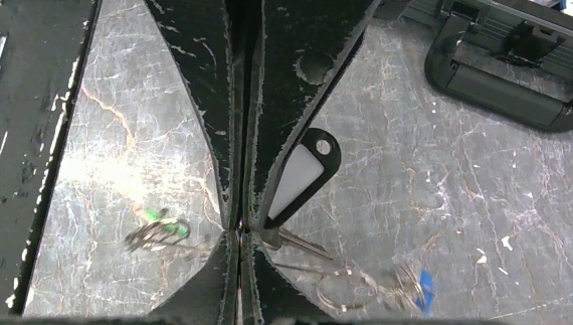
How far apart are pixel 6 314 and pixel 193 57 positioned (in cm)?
28.1

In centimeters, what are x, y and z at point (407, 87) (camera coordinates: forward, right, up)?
(38.1, 10.1, 6.3)

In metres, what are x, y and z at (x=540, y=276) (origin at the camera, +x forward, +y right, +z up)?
(0.344, 0.193, -0.087)

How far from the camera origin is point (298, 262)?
32.0 centimetres

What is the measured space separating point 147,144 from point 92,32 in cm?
11.1

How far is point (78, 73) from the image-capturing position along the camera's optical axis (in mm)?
342

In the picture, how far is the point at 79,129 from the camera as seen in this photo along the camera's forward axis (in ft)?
1.07

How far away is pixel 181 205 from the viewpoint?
0.32m

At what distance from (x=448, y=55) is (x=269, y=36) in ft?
1.01

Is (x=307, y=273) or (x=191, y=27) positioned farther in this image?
(x=307, y=273)

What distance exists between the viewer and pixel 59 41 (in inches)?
13.68

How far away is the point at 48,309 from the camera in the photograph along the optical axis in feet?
0.93

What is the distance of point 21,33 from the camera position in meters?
0.34

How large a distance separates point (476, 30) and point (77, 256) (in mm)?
342

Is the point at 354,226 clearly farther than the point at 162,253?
Yes

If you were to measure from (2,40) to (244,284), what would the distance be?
352 mm

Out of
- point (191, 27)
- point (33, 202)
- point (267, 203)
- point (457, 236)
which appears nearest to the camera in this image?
point (191, 27)

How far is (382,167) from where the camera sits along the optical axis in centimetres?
35.4

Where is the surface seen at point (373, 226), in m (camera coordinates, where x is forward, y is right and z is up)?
(0.338, 0.066, -0.050)

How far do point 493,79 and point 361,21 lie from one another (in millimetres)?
326

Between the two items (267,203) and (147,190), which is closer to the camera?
(267,203)

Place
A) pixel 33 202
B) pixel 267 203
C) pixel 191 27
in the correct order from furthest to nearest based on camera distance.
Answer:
pixel 33 202 > pixel 267 203 > pixel 191 27

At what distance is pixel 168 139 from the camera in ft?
1.10
